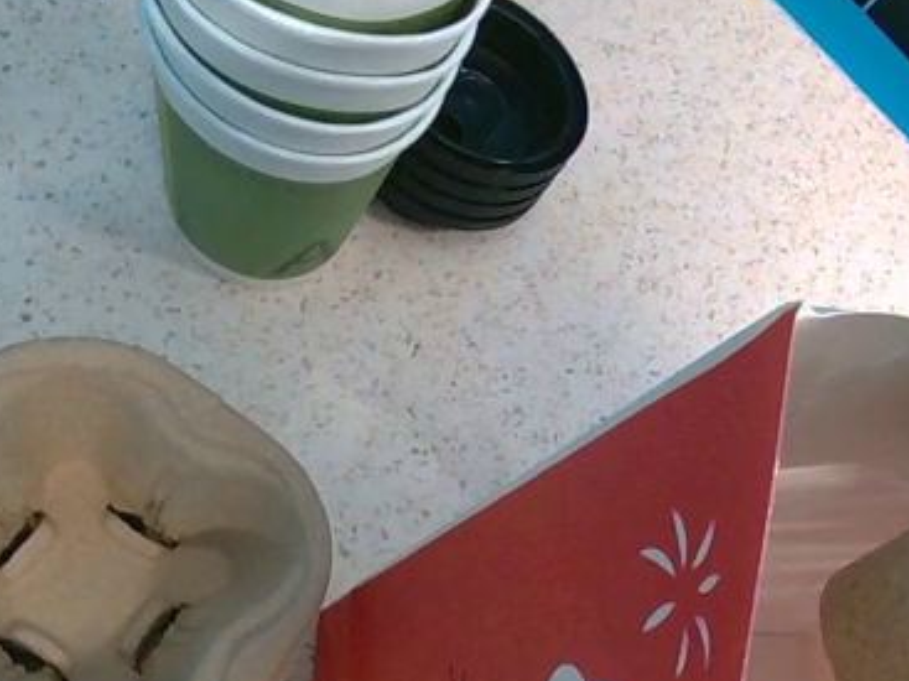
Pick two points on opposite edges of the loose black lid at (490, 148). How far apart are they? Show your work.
Actual span ≈ 9.2 cm
Opposite edges: (444, 228), (556, 36)
Span in pixels = √((556 - 444)² + (228 - 36)²) = 222 px
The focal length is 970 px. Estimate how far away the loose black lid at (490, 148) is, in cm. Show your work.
Depth = focal length · actual span / span in pixels = 970 · 9.2 / 222 = 40.2 cm
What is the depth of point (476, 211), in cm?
37.7
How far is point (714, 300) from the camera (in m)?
0.453
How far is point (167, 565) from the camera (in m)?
0.276
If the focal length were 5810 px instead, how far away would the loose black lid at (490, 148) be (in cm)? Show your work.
Depth = focal length · actual span / span in pixels = 5810 · 9.2 / 222 = 240.8 cm
